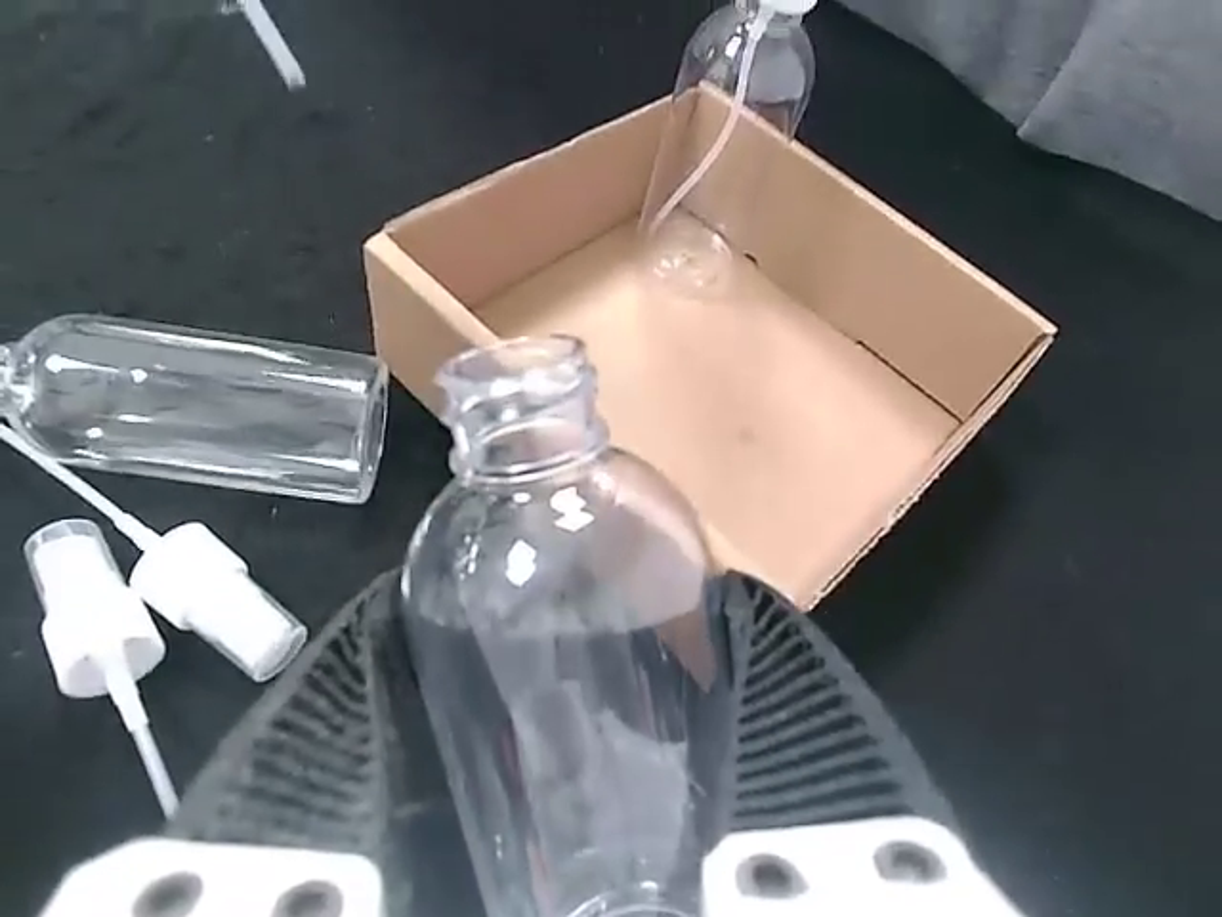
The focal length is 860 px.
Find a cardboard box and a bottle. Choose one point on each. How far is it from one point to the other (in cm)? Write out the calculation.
Cardboard box: at (804, 400), depth ≈ 30.9 cm
Bottle: at (125, 396), depth ≈ 23.1 cm
Gap in the image plane ≈ 19.9 cm
Depth gap = 30.9 - 23.1 = 7.8 cm
Distance = √(gap in the image plane² + depth gap²) = √(19.9² + 7.8²) = 21.4 cm
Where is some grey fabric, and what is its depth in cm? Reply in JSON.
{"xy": [1110, 85], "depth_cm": 40.2}
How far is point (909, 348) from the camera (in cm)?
31.6
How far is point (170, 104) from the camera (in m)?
0.353
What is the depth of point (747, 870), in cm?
8.6
